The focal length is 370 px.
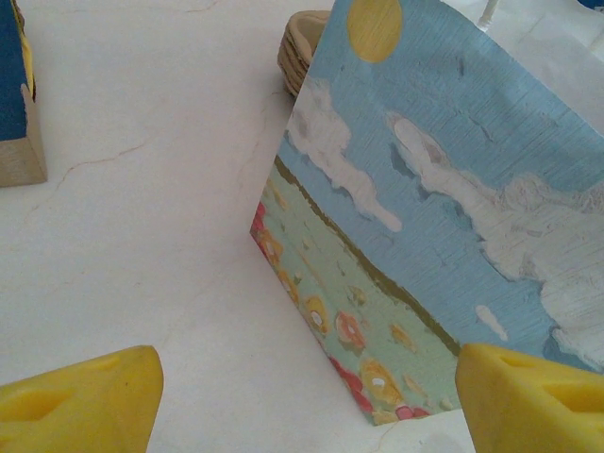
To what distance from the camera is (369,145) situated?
0.644 ft

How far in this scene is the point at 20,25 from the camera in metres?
0.343

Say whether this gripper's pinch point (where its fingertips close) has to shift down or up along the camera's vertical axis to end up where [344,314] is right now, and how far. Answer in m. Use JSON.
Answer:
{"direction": "down", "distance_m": 0.033}

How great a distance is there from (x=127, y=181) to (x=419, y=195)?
282 millimetres

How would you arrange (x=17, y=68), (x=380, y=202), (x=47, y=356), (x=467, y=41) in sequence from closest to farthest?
(x=467, y=41) → (x=380, y=202) → (x=47, y=356) → (x=17, y=68)

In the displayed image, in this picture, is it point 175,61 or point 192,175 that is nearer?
point 192,175

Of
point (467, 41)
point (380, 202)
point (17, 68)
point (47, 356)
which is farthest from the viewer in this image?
point (17, 68)

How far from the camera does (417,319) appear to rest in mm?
223

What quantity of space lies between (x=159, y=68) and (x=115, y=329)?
30.7 cm

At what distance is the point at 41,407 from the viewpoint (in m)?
0.072

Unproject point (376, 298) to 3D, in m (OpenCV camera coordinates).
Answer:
(0.049, 0.048, 0.245)

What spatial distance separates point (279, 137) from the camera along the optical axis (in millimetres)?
448

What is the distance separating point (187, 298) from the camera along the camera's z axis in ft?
1.047

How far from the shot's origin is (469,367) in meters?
0.087

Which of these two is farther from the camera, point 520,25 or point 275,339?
point 275,339

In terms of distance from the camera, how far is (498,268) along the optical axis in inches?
6.67

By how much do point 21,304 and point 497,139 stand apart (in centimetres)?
33.0

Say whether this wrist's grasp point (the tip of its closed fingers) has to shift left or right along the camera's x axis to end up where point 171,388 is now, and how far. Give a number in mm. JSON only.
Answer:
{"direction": "left", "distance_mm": 102}

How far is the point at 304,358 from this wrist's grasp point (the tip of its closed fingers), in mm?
249

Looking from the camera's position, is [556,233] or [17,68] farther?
[17,68]

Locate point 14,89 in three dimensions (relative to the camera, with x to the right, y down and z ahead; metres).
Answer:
(-0.241, -0.114, 0.308)

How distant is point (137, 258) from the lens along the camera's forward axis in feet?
1.053

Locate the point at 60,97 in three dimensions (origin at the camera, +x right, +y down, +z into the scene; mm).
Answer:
(-245, -130, 372)

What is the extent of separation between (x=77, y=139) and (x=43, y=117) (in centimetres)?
3.9

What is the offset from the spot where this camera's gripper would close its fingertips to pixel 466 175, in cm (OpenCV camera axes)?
(7.0, -5.7, 6.8)

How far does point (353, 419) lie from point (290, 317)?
0.334ft

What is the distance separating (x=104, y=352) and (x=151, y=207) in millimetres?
134
